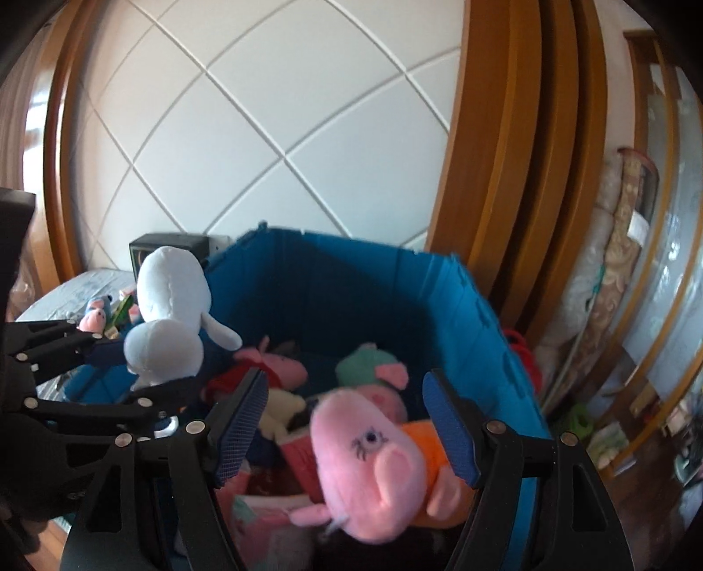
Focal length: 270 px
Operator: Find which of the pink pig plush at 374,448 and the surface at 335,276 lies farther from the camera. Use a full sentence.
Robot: Seen from the camera, of the pink pig plush at 374,448 and the surface at 335,276 the further one is the surface at 335,276.
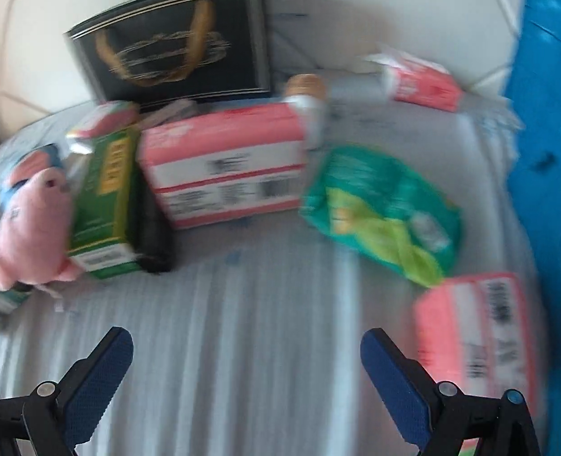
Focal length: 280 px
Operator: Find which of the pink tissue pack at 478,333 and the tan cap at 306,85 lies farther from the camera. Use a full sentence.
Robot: Seen from the camera, of the pink tissue pack at 478,333 and the tan cap at 306,85 the further one is the tan cap.
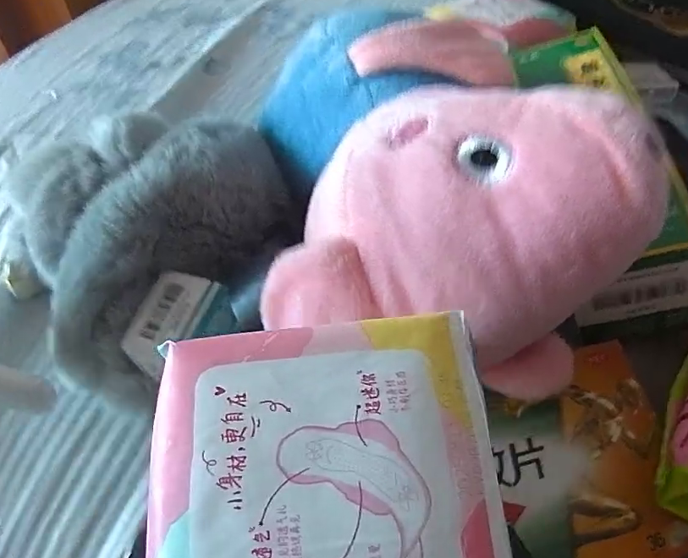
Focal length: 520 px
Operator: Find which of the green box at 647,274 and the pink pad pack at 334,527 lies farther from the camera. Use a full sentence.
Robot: Seen from the camera, of the green box at 647,274 and the pink pad pack at 334,527 the further one is the green box.
